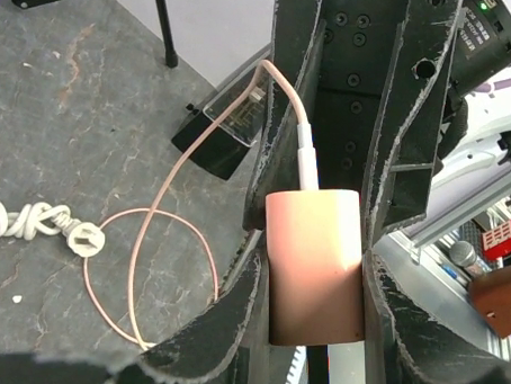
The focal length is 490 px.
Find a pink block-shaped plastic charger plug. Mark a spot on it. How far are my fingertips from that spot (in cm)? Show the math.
Where the fingertips would meet: pixel (322, 259), depth ≈ 14.9 cm
Pink block-shaped plastic charger plug: pixel (314, 265), depth ≈ 13.0 cm
Forward = object depth - fingertip depth = 13.0 - 14.9 = -1.9 cm
Right of the fingertips ≈ -0.2 cm
Down from the fingertips ≈ -0.1 cm
Straight-line distance = sqrt(forward^2 + right^2 + down^2) = sqrt((-1.9)^2 + (-0.2)^2 + (-0.1)^2) = 1.9 cm
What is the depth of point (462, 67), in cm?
28.4
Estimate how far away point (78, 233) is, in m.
0.455
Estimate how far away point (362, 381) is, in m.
0.630
